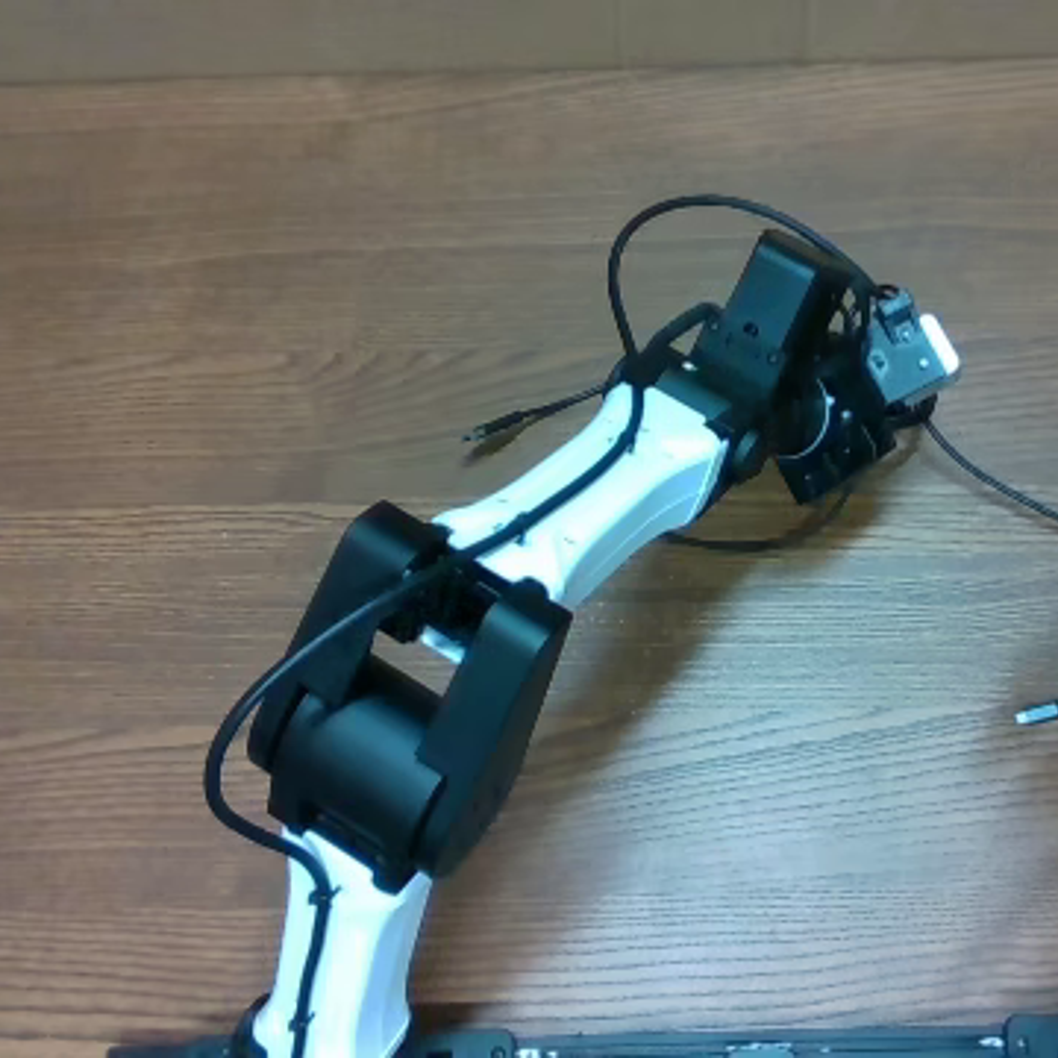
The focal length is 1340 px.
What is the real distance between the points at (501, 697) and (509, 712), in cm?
0.6
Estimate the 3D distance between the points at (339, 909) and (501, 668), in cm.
15.2
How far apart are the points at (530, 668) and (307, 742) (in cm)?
9.8
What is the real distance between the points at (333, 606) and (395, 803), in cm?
7.8
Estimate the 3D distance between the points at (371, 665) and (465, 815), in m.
0.07
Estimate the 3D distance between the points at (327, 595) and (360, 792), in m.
0.08
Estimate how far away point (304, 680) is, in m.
0.51
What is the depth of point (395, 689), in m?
0.53
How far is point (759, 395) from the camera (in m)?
0.68
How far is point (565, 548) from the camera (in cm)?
54.0
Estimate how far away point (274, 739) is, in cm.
51.9
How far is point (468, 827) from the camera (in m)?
0.52
